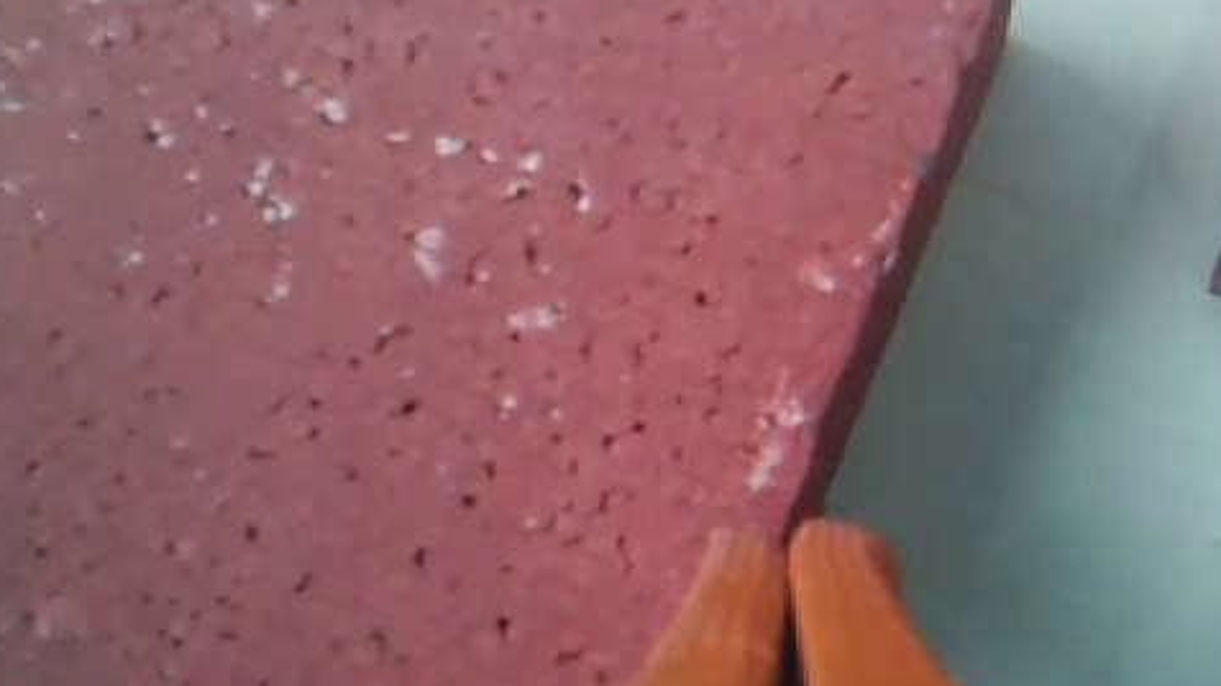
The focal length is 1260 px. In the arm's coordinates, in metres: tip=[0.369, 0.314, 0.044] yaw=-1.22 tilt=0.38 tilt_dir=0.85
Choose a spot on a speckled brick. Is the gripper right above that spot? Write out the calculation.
Speckled brick: pixel (477, 124)
Spot straight below the gripper: (864, 505)
Error right in the picture ~ -0.037 m
Error up in the picture ~ 0.049 m
Picture right, in the arm's axes = (cos(yaw), sin(yaw)) = (cos(-1.22), sin(-1.22)) = (0.344, -0.939)
Picture up, in the arm's axes = (-sin(yaw), cos(yaw)) = (0.939, 0.344)
Move = error right * picture right + error up * picture up = -0.037 * (0.344, -0.939) + 0.049 * (0.939, 0.344) = (0.033, 0.052) m
Goal = tip + move = (0.369, 0.314) + (0.033, 0.052) = (0.402, 0.366) m
Length of the move = sqrt(0.033**2 + 0.052**2) = 0.062 m
Lined up (within 0.02 m)? 0.062 >= 0.02, so no
